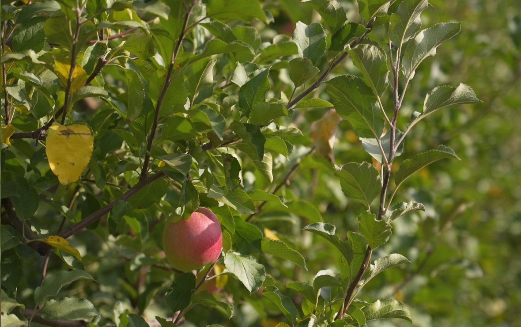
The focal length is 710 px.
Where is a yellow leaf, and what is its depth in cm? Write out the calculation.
Location: (69, 150)
Endpoints: (66, 184), (71, 124)
Size in pixels = √((71 - 66)² + (184 - 124)²) = 60 px
Physical size ≈ 6.5 cm
Distance = focal length · physical size / size in pixels = 710 · 6.5 / 60 = 76.9 cm
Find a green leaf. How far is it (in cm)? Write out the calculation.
Location: (421, 162)
Endpoints: (394, 176), (450, 148)
Size in pixels = √((450 - 394)² + (176 - 148)²) = 63 px
Physical size ≈ 7.1 cm
Distance = focal length · physical size / size in pixels = 710 · 7.1 / 63 = 80.0 cm
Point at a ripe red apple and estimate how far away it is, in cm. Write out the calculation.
Location: (193, 240)
Endpoints: (168, 261), (217, 218)
Size in pixels = √((217 - 168)² + (261 - 218)²) = 65 px
Physical size ≈ 7.8 cm
Distance = focal length · physical size / size in pixels = 710 · 7.8 / 65 = 85.2 cm
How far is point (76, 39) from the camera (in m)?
0.756
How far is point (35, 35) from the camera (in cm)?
84.6
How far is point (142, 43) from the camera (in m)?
0.817
